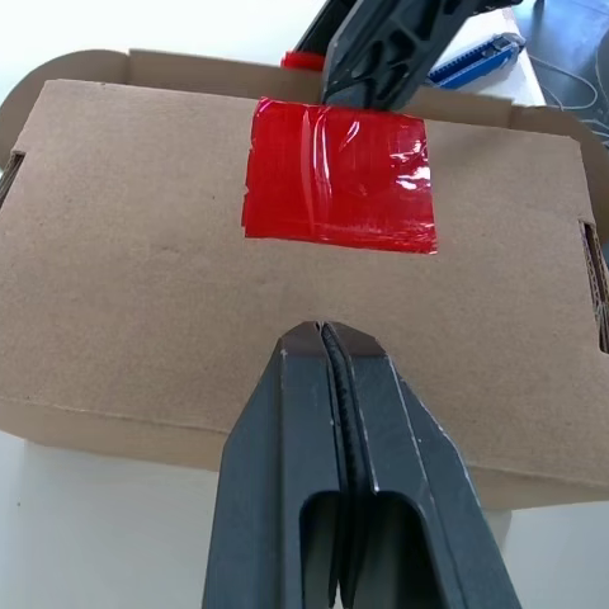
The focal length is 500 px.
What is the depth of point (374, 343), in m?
0.08
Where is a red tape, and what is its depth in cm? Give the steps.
Location: (336, 176)
Endpoints: (248, 167), (430, 184)
Size in pixels = √((430 − 248)² + (184 − 167)²) = 183 px
True size ≈ 4.6 cm
Depth = focal length × true size / size in pixels = 500 × 4.6 / 183 = 12.6 cm
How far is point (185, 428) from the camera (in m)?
0.10
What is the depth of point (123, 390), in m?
0.10
